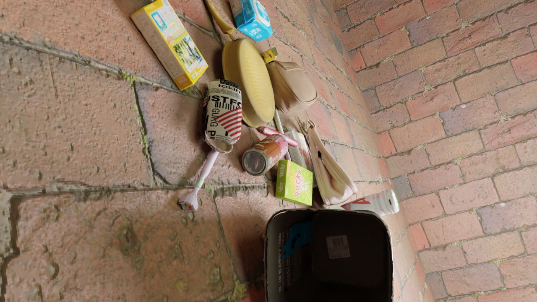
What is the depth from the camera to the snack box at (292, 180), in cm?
91.0
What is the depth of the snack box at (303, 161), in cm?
104.1
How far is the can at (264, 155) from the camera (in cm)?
80.6
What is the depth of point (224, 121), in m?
0.656
